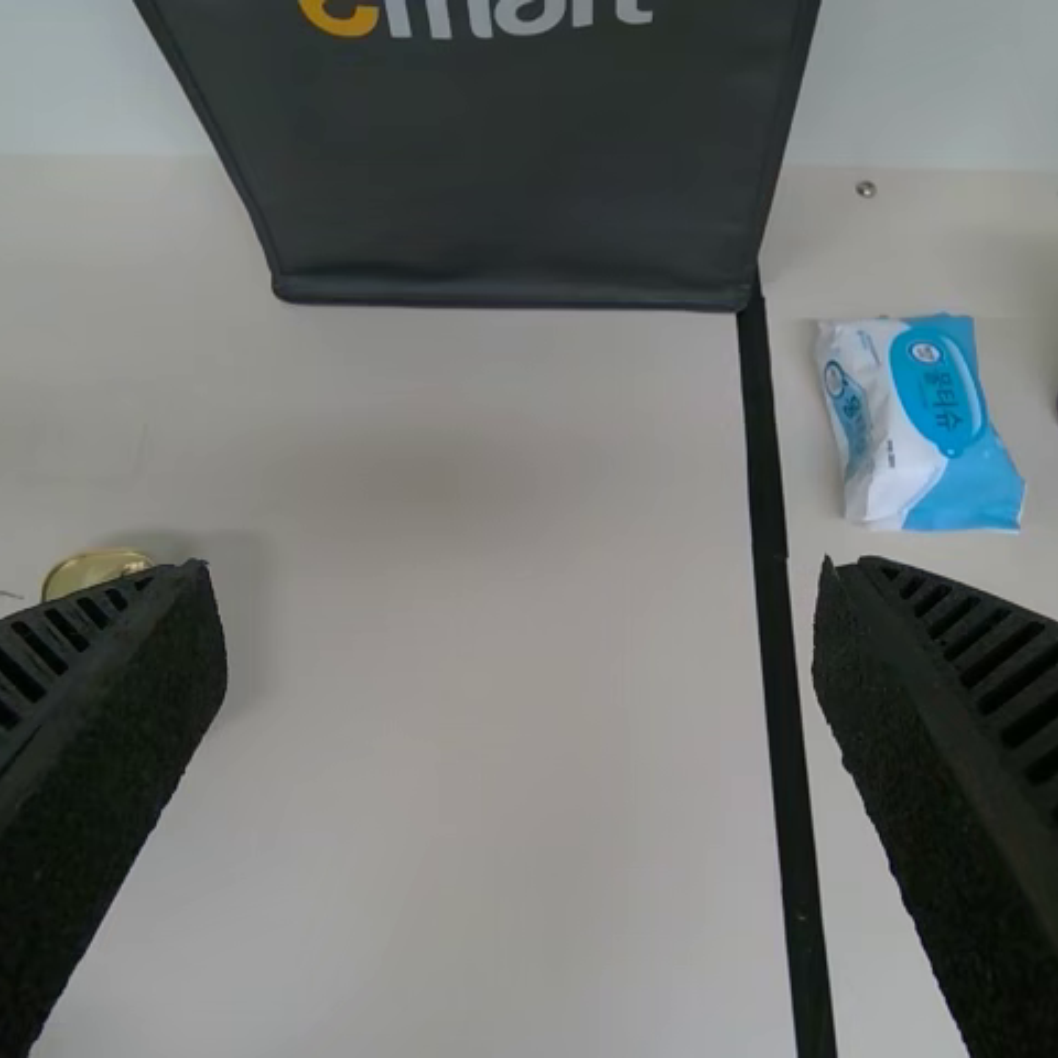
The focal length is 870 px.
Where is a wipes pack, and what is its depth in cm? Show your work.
Pixel: (929, 468)
Endpoints: (900, 321), (940, 531)
Size in the image = √((940 − 900)² + (531 − 321)²) = 214 px
Real size ≈ 11.8 cm
Depth = focal length × real size ÷ size in the image = 870 × 11.8 ÷ 214 = 48.0 cm
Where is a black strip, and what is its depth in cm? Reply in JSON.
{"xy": [812, 1003], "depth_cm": 38.1}
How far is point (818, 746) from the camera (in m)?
0.428
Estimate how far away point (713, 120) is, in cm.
42.6
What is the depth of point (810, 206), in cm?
58.1
